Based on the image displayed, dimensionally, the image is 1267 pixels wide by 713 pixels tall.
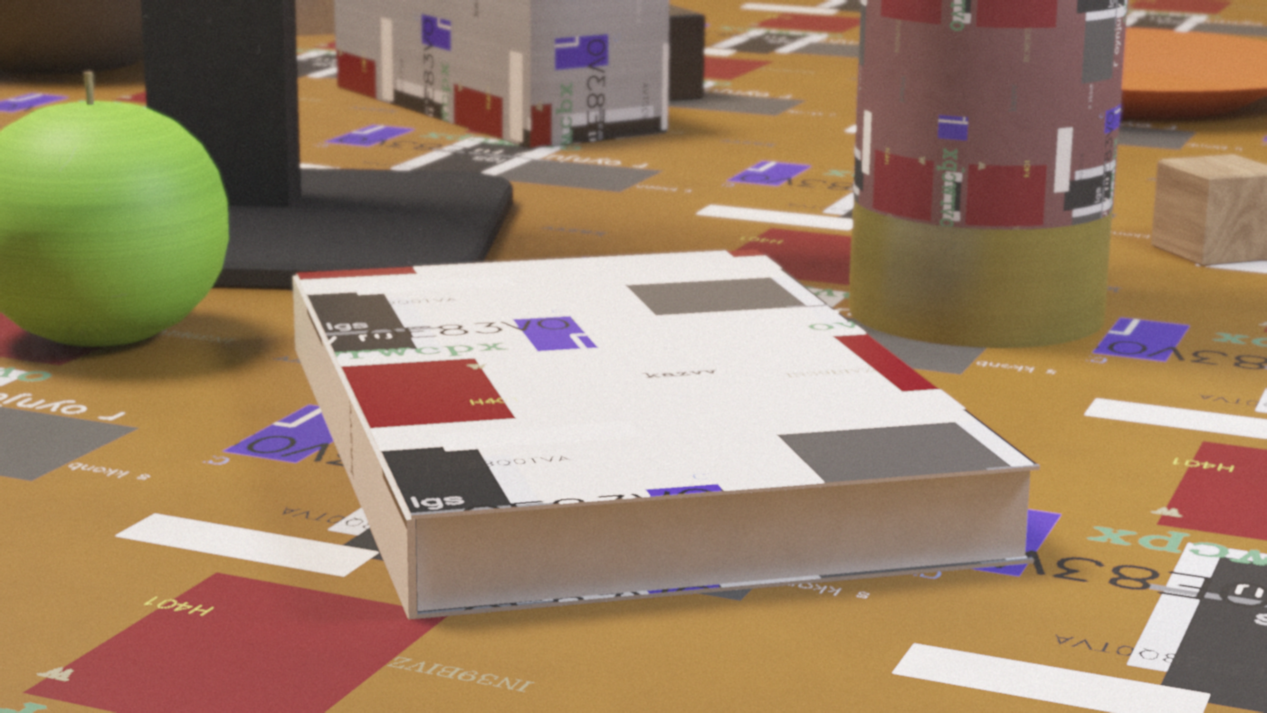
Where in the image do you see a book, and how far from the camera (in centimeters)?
(640, 433), 57.0 centimeters

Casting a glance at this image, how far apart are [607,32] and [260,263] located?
0.312 meters

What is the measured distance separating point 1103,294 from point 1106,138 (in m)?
0.056

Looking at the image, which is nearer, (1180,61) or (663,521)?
(663,521)

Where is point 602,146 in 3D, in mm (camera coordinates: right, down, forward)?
(-15, -99, 1064)

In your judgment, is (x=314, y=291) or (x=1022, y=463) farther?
(x=314, y=291)

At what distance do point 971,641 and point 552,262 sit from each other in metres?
0.269

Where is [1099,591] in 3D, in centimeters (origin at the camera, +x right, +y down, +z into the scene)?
(11.2, 5.6, 54.0)

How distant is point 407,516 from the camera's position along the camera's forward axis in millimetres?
514

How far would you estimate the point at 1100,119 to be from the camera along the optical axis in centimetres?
73.4

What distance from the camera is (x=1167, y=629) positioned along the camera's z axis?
0.519 meters

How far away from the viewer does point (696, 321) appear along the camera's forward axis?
67.3cm

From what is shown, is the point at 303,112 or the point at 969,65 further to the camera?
the point at 303,112

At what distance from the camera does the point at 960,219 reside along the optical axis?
73.1 cm

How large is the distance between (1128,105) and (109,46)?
54.2 cm

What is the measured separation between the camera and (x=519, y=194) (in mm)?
960

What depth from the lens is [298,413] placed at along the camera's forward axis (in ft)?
2.183

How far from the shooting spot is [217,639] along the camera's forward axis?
507mm
